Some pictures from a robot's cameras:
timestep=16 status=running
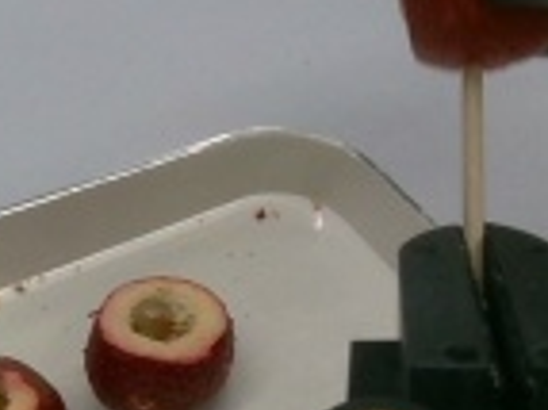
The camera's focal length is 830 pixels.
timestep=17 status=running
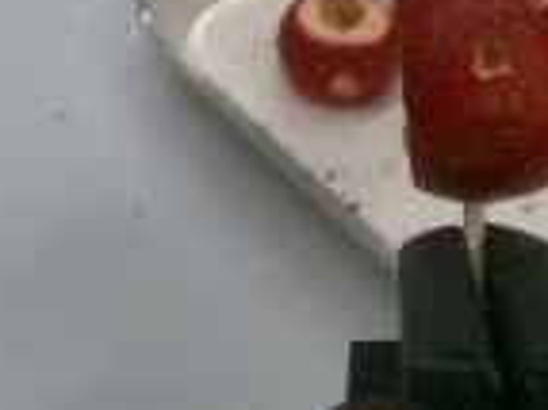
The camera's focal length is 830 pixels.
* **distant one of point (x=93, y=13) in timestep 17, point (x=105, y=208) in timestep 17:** point (x=93, y=13) in timestep 17
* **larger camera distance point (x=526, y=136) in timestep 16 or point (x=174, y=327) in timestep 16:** point (x=526, y=136) in timestep 16
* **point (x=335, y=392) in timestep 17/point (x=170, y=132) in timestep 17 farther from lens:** point (x=170, y=132) in timestep 17
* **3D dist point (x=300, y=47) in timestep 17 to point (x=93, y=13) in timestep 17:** 0.064 m
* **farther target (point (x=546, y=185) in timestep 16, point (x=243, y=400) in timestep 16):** point (x=546, y=185) in timestep 16
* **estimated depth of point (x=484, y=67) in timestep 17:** 0.078 m
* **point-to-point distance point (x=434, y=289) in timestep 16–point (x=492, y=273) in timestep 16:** 0.007 m
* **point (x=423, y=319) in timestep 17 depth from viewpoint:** 0.078 m
